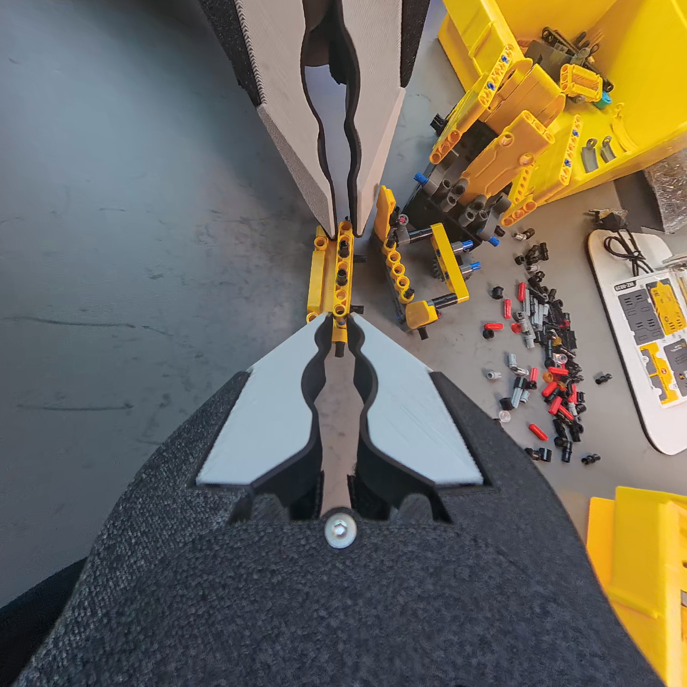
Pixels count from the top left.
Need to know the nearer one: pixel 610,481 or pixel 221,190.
Looks like pixel 221,190.
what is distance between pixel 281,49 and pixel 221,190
7.5 cm
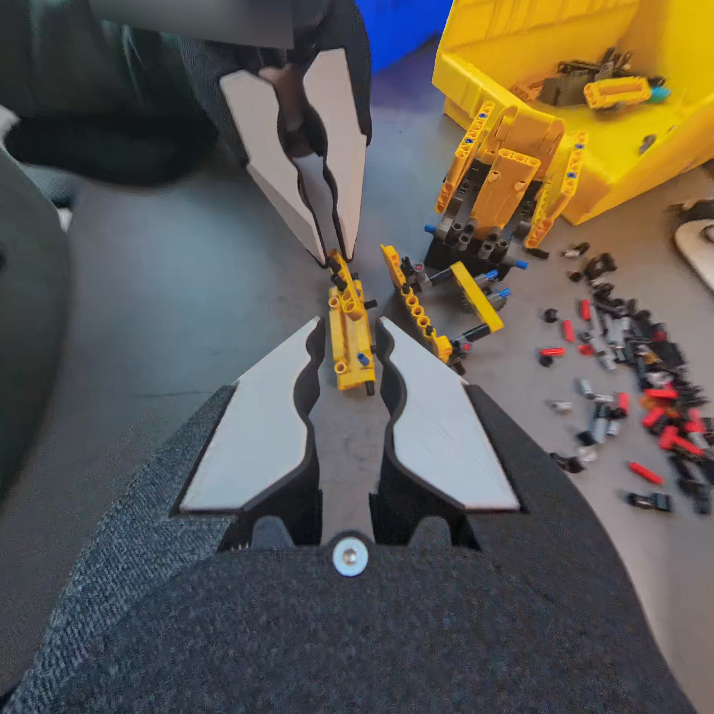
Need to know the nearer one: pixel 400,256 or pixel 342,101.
Looks like pixel 342,101.
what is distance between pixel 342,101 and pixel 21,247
20.7 cm
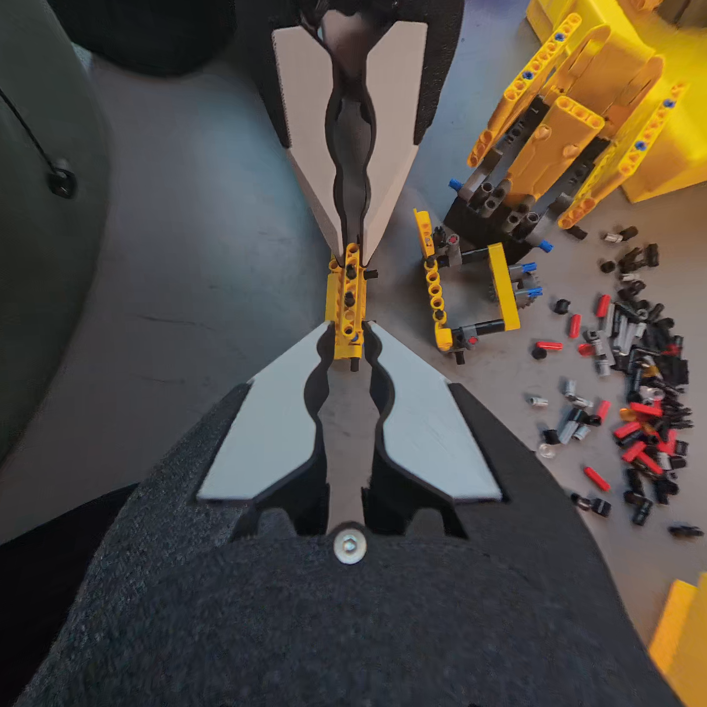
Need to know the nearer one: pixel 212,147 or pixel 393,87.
Looks like pixel 393,87.
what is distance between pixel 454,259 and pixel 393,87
9.4 cm
